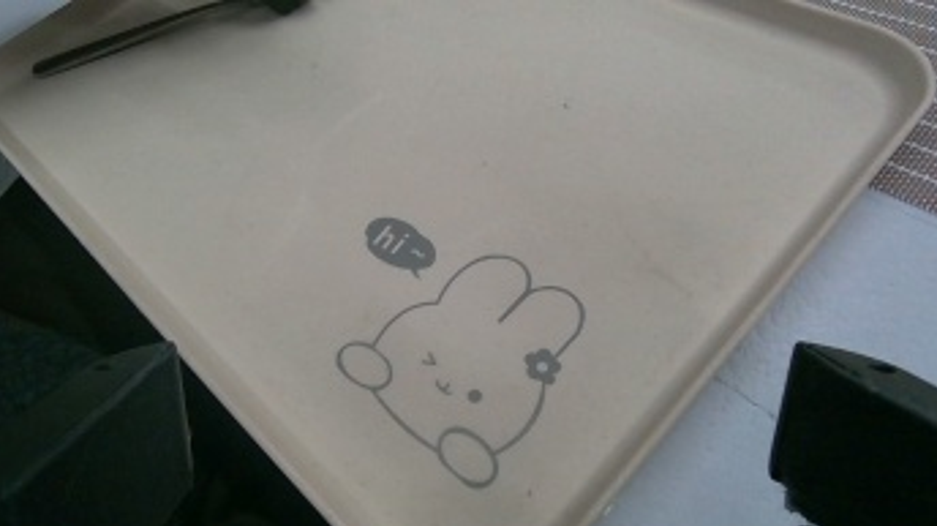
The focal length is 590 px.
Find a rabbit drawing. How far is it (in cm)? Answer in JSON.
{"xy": [461, 363], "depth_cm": 19.6}
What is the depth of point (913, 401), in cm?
7.1
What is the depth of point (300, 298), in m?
0.220
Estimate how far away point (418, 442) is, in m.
0.185
